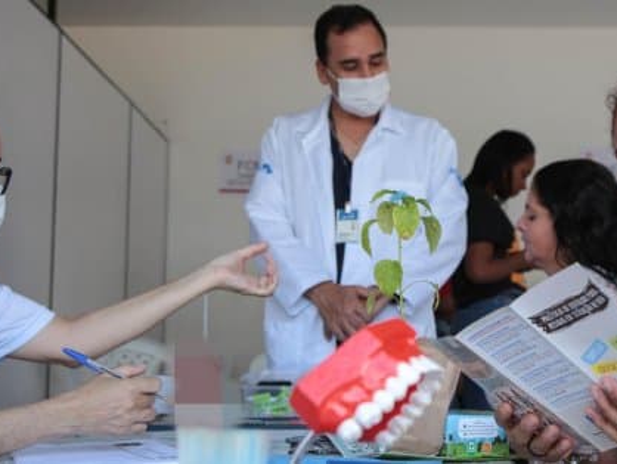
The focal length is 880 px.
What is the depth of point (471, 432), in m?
1.280
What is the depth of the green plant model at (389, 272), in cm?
131.0
